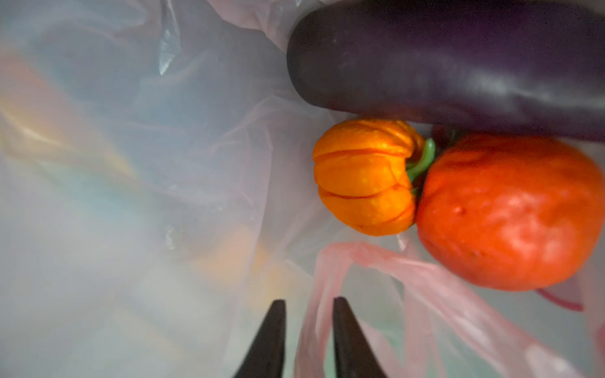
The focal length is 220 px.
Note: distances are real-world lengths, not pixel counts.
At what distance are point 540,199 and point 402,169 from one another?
0.175ft

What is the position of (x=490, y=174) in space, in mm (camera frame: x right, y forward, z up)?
(84, 97, 6)

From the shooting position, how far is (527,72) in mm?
74

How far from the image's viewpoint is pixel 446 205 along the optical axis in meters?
0.105

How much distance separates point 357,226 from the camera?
0.420 ft

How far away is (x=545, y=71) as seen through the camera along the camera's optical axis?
72 millimetres

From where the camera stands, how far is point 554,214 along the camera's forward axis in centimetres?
8.7

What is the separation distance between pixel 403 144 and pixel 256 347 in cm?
10.2

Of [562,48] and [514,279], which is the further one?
[514,279]

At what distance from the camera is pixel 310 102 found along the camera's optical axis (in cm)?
12.3

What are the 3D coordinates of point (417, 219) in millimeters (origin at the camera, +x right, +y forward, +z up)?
(63, 119, -16)

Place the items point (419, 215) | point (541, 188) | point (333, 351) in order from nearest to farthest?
point (333, 351)
point (541, 188)
point (419, 215)

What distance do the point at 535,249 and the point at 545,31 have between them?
0.251 ft

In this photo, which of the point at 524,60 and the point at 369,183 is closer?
the point at 524,60

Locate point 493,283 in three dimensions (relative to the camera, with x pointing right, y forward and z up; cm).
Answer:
(9.1, 10.4, -4.2)

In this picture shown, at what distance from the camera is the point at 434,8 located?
0.080m

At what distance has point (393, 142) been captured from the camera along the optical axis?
4.27 inches

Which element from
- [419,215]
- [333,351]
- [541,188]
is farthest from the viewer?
[419,215]

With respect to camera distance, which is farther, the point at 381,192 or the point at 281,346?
the point at 381,192

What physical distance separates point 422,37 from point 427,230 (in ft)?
0.271

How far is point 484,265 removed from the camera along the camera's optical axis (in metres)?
0.100

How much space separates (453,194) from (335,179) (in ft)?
0.189
